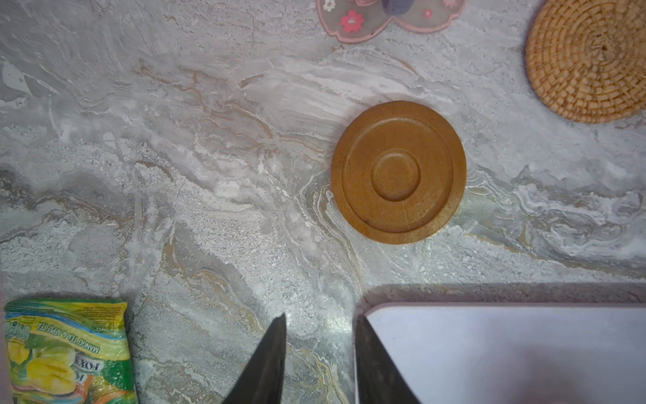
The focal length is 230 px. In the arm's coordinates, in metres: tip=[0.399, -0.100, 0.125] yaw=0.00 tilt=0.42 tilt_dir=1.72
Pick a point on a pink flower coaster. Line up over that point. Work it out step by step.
Pink flower coaster: at (353, 20)
Spot straight below the gripper: (329, 250)
Gap right in the picture ≈ 0.021 m
Gap up in the picture ≈ 0.184 m
Picture right, in the arm's axes = (cos(yaw), sin(yaw)) = (cos(0.00), sin(0.00)) = (1.000, 0.000)
Picture up, in the arm's axes = (-sin(yaw), cos(yaw)) = (0.000, 1.000)
Move = gap right * picture right + gap up * picture up = 0.021 * (1.000, 0.000) + 0.184 * (0.000, 1.000) = (0.021, 0.184) m
Target = tip + move = (0.399, -0.100) + (0.021, 0.184) = (0.420, 0.084) m
Distance to move = sqrt(0.021^2 + 0.184^2) = 0.185 m
Already lined up (within 0.02 m)? 0.185 >= 0.02, so no
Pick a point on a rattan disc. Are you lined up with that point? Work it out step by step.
Rattan disc: at (586, 41)
Spot straight below the gripper: (329, 250)
Gap right in the picture ≈ 0.197 m
Gap up in the picture ≈ 0.157 m
Picture right, in the arm's axes = (cos(yaw), sin(yaw)) = (cos(0.00), sin(0.00)) = (1.000, 0.000)
Picture up, in the arm's axes = (-sin(yaw), cos(yaw)) = (0.000, 1.000)
Move = gap right * picture right + gap up * picture up = 0.197 * (1.000, 0.000) + 0.157 * (0.000, 1.000) = (0.197, 0.157) m
Target = tip + move = (0.399, -0.100) + (0.197, 0.157) = (0.596, 0.057) m
Distance to move = sqrt(0.197^2 + 0.157^2) = 0.252 m
Lined up (within 0.02 m)? 0.252 >= 0.02, so no
